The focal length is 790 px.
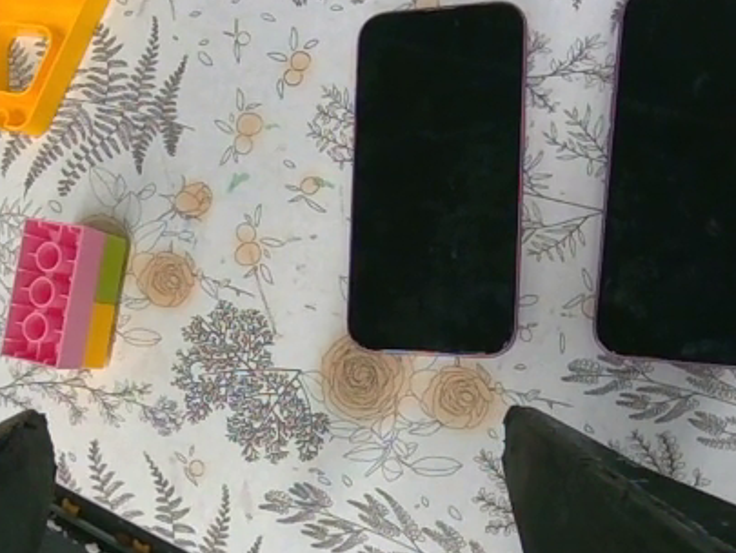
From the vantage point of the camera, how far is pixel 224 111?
373 millimetres

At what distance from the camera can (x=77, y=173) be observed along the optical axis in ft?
1.272

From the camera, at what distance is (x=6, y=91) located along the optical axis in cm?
38.6

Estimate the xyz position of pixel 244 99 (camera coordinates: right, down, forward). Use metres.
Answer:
(-0.059, -0.083, 0.371)

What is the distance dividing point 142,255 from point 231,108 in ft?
0.269

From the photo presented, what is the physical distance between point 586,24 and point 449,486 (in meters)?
0.199

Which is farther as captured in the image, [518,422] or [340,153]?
[340,153]

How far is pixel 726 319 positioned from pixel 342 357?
151 millimetres

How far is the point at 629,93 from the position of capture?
32.6 cm

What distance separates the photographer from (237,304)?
0.360 meters

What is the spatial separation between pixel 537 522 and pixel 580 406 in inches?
7.90

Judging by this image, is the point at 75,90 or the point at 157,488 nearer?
the point at 157,488

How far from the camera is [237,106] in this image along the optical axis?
37.1 cm

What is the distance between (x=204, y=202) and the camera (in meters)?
0.370

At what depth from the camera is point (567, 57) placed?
0.341m

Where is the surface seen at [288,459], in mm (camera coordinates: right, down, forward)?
(-36, 82, 347)

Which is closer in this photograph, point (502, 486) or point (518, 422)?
point (518, 422)

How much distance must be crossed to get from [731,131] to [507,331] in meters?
0.111

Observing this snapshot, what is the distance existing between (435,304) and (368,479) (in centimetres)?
8.1

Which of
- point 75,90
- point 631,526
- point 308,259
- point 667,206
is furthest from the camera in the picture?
point 75,90

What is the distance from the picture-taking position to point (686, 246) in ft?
1.034

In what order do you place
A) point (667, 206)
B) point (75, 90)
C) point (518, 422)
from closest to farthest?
1. point (518, 422)
2. point (667, 206)
3. point (75, 90)

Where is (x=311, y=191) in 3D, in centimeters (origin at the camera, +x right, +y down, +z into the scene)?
(-2.6, -3.8, 35.9)
